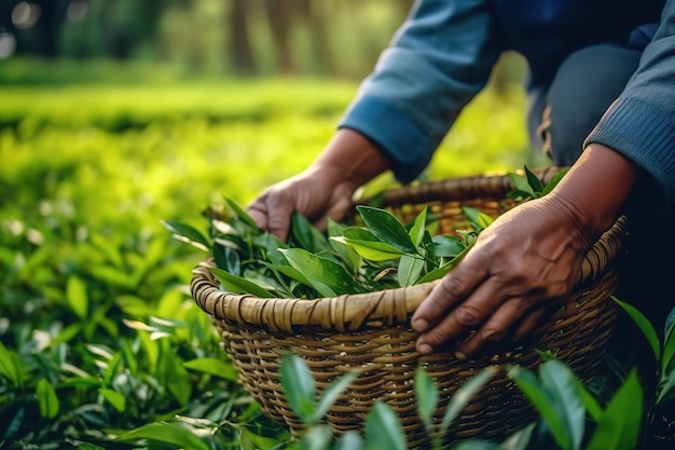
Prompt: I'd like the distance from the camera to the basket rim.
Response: Roughly 836 millimetres.

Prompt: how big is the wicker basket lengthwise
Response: around 344 millimetres

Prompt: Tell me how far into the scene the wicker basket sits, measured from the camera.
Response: Its depth is about 861 millimetres.

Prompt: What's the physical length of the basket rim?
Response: It comes to about 366 millimetres.

